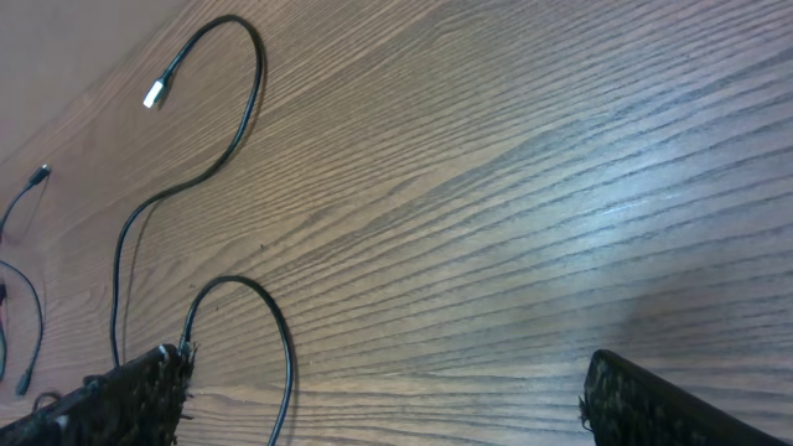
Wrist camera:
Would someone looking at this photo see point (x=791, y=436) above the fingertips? No.
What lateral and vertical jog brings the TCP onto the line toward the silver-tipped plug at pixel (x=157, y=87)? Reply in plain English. Relative to where the gripper currently aims, the silver-tipped plug at pixel (x=157, y=87) lies 9.6 inches to the left and 1.0 inches up.
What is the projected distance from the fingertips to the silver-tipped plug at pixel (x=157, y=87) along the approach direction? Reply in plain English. For the fingertips to be even with the silver-tipped plug at pixel (x=157, y=87), the arm must advance 14.1 inches.
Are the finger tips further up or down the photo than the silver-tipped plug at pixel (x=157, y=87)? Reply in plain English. The finger tips are further down in the photo.
